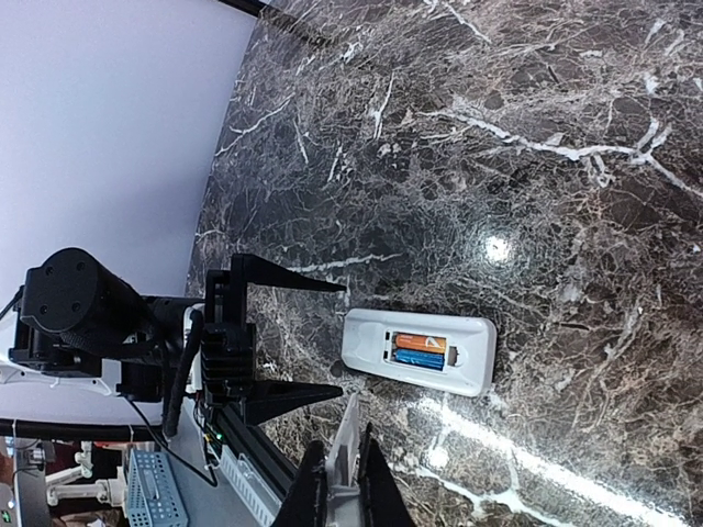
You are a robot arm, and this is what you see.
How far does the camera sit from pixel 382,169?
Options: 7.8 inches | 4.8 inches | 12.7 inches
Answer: 12.7 inches
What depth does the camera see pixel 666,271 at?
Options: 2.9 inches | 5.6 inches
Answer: 5.6 inches
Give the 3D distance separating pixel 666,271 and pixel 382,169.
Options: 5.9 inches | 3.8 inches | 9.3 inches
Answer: 9.3 inches
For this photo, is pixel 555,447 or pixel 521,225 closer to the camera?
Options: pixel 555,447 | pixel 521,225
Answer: pixel 555,447
